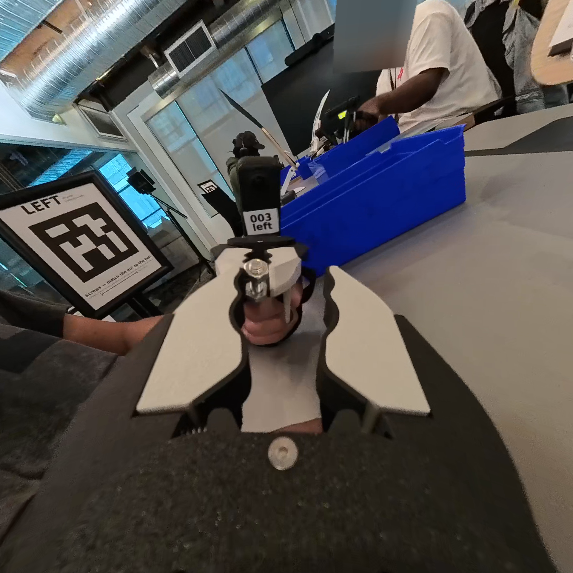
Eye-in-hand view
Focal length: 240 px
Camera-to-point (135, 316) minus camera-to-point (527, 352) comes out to 248 cm.
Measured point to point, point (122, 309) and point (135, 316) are 32 cm apart.
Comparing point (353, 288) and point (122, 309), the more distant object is point (122, 309).
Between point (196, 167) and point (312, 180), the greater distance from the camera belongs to point (196, 167).
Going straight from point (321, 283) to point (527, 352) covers 25 cm.
